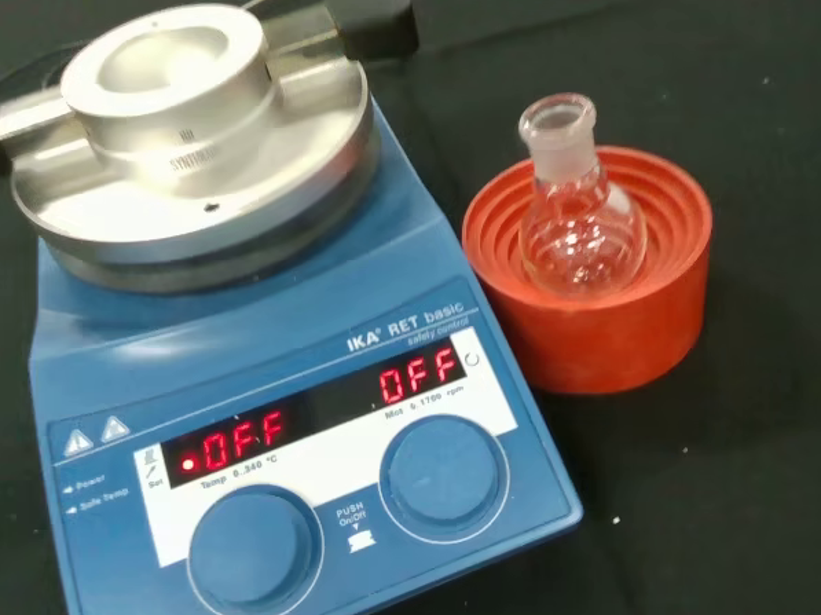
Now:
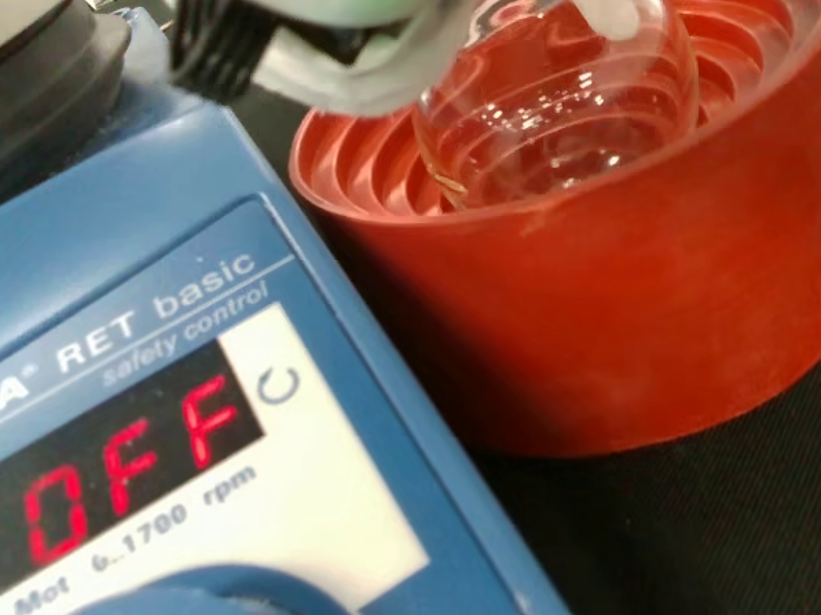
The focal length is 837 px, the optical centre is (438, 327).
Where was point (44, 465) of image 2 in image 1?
[388, 369]
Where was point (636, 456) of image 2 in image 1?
[580, 397]
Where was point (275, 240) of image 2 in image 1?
[471, 299]
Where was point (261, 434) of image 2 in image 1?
[465, 375]
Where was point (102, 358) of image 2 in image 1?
[406, 333]
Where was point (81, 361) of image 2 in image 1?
[398, 332]
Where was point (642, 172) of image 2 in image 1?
[610, 306]
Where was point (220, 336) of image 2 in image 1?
[450, 335]
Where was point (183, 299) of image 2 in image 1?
[436, 316]
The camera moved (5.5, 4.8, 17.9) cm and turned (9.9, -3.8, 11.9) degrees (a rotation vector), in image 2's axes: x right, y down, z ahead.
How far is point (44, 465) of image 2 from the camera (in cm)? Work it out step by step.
Same point in image 1: (388, 369)
Lens distortion: small
With the camera's turn undone = (388, 369) rotated by (-9.9, 3.8, -11.9) degrees = (468, 519)
Shift in x = 468 − 44 = 424 px
Pixels from centre = 468 − 438 = 30 px
Depth = (focal length × move right − pixels from centre × move ahead) / shift = (837 × 5.5 − 30 × 17.9) / 424 = (4603.5 − 537) / 424 = 4066.5 / 424 = 9.6 cm
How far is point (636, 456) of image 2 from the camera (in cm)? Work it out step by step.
Same point in image 1: (580, 397)
Lens distortion: small
With the camera's turn undone = (580, 397) rotated by (-9.9, 3.8, -11.9) degrees = (670, 509)
Shift in y = 509 − 456 = 53 px
Pixels from centre = 509 − 327 = 182 px
Depth = (focal length × move down − pixels from centre × move ahead) / shift = (837 × 4.8 − 182 × 17.9) / 53 = (4017.6 − 3257.8) / 53 = 759.8 / 53 = 14.3 cm
